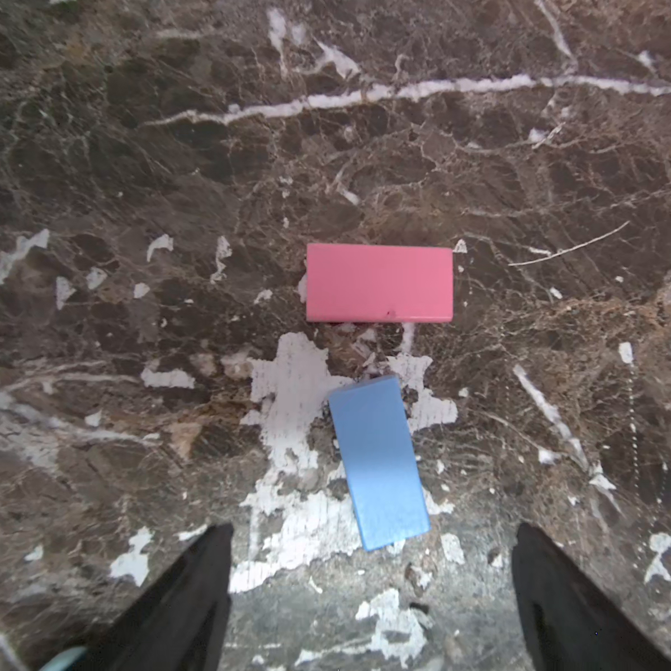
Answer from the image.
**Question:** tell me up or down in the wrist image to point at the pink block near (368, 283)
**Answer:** The answer is up.

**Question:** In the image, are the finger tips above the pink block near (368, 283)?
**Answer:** No.

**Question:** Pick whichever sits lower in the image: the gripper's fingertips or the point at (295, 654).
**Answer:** In the image, the point at (295, 654) appears lower than the gripper's fingertips.

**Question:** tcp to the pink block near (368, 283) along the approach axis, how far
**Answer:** 8.1 centimeters or so.

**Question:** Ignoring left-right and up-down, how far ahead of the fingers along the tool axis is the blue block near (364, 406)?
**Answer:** Estimated 5.9 centimeters.

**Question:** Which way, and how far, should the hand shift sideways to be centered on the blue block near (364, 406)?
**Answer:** For the blue block near (364, 406): 0.3 centimeters left.

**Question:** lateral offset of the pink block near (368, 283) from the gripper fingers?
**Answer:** That's 0.2 centimeters left.

